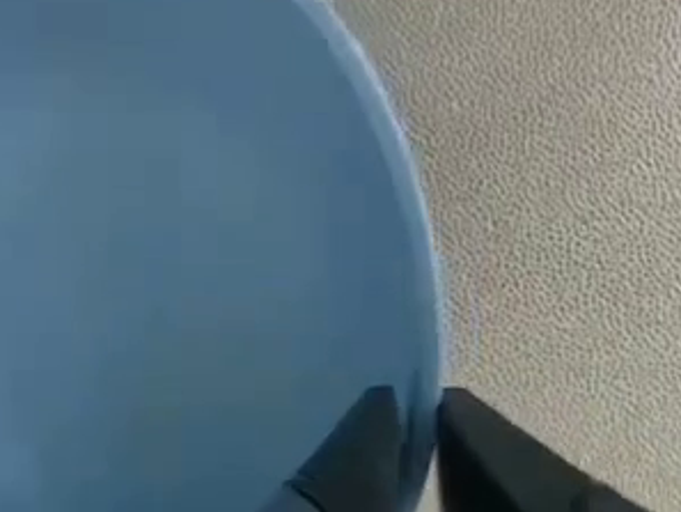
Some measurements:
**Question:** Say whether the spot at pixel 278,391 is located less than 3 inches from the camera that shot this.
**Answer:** Nope

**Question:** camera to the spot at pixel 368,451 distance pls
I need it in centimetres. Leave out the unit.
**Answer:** 8.2

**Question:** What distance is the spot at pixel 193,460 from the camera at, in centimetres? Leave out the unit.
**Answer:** 14.5

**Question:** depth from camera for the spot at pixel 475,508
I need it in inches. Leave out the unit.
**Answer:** 3.2

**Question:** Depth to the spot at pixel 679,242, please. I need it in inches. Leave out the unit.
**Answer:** 6.5

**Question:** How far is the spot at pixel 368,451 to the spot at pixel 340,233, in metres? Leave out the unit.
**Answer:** 0.053

